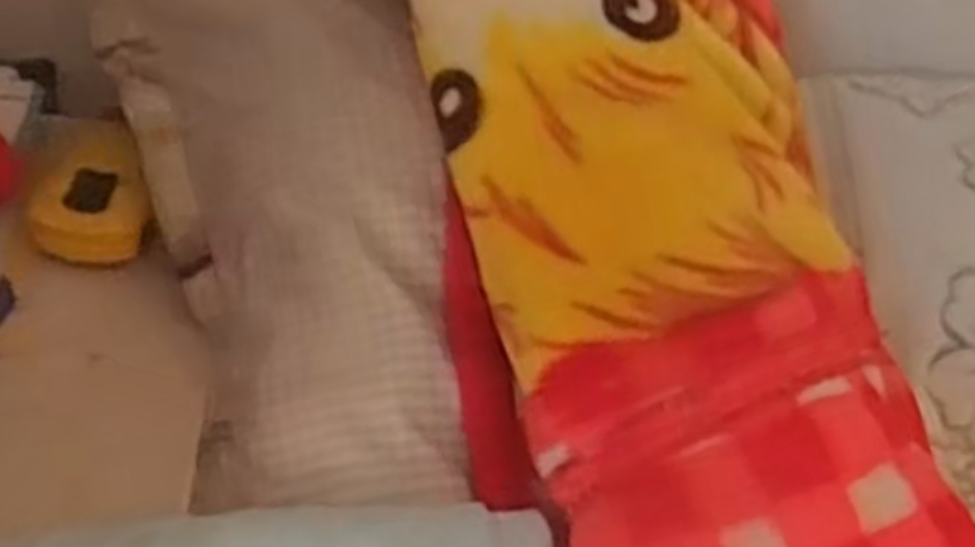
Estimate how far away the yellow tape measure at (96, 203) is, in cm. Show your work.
Edge pixels: (88, 120), (88, 267)
True size ~ 9.4 cm
Apparent size = 267 - 120 = 147 px
Focal length ~ 1260 px
Distance from the camera = focal length * true size / apparent size = 1260 * 9.4 / 147 = 80.6 cm
